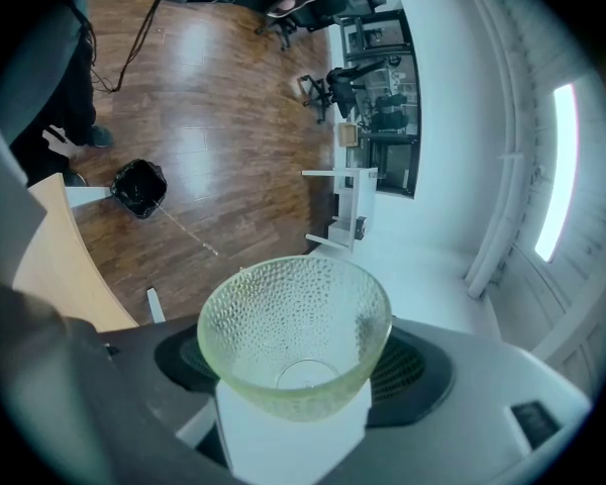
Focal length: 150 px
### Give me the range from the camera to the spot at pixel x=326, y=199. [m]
2.24 meters.

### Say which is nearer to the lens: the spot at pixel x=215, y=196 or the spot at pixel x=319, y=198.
The spot at pixel x=215, y=196.

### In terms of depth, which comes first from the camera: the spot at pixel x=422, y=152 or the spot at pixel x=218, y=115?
The spot at pixel x=218, y=115.

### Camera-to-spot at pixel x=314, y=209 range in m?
2.03 meters.

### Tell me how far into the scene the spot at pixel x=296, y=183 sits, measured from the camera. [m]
1.61 meters.

